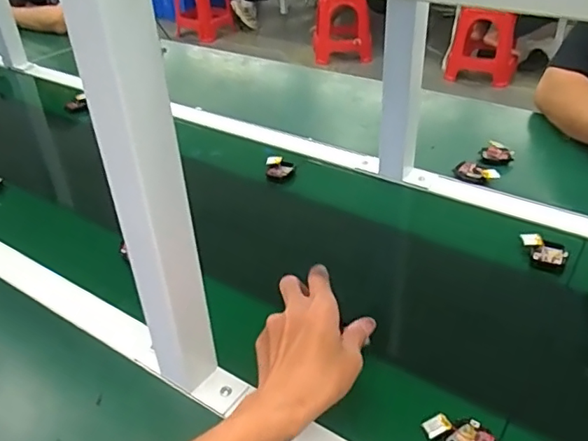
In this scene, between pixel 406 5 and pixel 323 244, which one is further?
pixel 323 244

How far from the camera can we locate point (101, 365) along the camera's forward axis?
0.539m

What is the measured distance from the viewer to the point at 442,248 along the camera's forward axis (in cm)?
93.2

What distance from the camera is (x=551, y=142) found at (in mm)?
888

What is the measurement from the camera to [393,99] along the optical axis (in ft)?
2.431

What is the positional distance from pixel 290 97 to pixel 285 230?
37.2 cm

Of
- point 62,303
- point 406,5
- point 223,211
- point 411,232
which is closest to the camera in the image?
point 406,5

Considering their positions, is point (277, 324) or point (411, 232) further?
point (411, 232)

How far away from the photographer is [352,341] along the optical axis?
47.5cm

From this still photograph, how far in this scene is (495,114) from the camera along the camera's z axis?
3.325 ft

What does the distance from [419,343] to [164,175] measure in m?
0.736

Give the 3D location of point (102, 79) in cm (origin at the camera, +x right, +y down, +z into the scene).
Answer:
(-12.0, -8.9, 34.9)

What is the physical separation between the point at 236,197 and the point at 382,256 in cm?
26.8

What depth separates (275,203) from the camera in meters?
0.836

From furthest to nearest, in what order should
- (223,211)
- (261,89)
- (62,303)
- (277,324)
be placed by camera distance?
(62,303), (261,89), (223,211), (277,324)

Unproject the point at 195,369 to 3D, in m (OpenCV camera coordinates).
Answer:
(-0.090, 0.136, 0.508)

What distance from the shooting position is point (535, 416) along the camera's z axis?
116.6 cm

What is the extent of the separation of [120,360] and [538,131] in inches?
29.84

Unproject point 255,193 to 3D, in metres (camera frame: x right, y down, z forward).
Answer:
(-0.058, -0.040, 0.824)

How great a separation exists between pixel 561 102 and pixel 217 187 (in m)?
0.558

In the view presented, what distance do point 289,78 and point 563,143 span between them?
1.731 ft

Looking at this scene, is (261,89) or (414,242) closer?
(414,242)

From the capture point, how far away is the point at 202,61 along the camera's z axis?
1.222 metres
